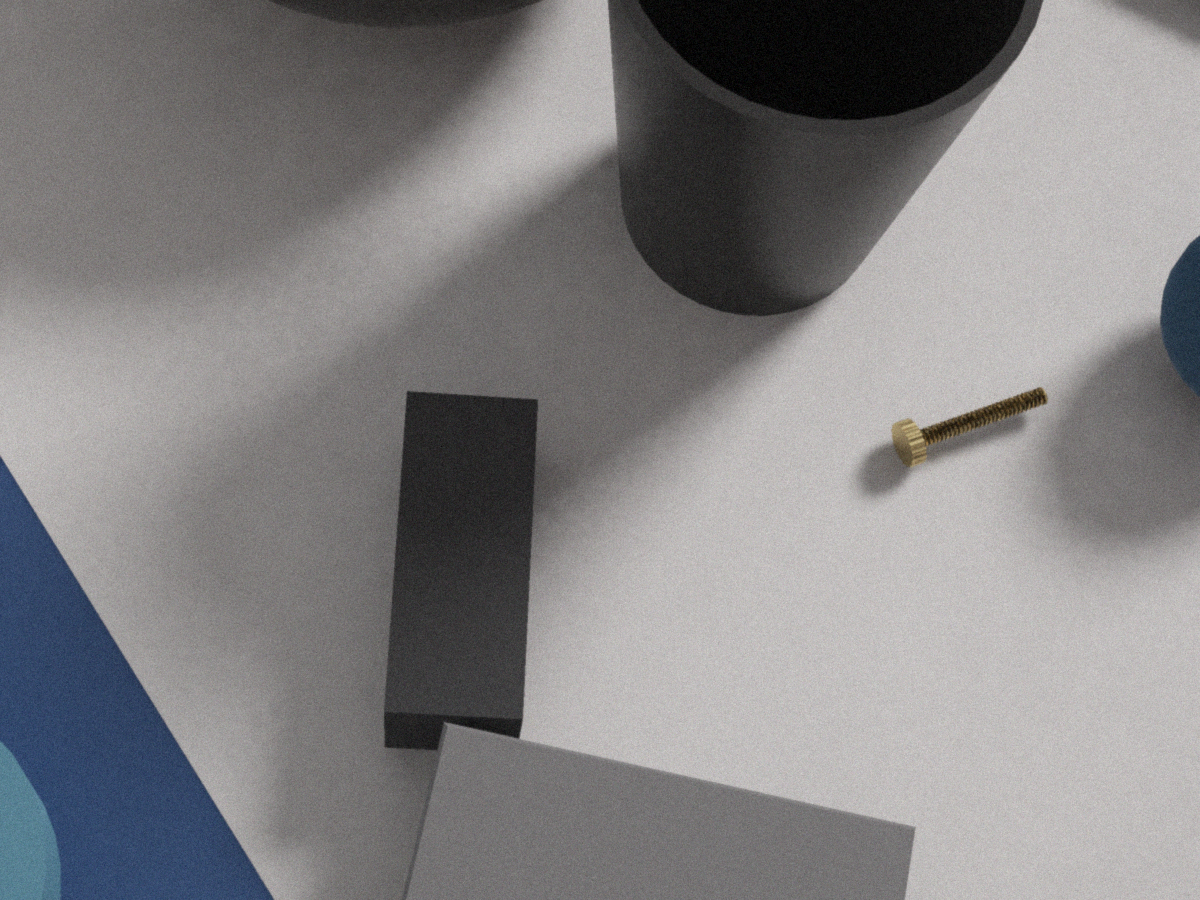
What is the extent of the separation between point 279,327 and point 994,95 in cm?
16.5

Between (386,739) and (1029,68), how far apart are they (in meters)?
0.208

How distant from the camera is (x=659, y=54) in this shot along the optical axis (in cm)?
38.5

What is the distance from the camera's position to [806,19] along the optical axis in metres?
0.468

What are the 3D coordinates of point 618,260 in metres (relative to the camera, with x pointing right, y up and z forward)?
(0.004, 0.040, 0.476)

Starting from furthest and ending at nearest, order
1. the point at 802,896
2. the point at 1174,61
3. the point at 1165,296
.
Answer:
1. the point at 1174,61
2. the point at 1165,296
3. the point at 802,896

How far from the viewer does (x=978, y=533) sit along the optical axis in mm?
459

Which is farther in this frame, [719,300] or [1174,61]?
[1174,61]

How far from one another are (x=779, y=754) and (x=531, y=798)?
0.059 metres

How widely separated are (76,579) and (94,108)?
4.14 inches

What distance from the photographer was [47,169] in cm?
47.3

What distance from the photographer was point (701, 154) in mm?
405

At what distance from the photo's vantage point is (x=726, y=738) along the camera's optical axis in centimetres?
43.8

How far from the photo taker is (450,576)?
42.0 centimetres

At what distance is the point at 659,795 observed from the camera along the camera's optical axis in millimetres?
404

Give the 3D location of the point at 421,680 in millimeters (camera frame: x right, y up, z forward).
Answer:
(-32, -42, 412)

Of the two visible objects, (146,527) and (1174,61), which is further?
(1174,61)
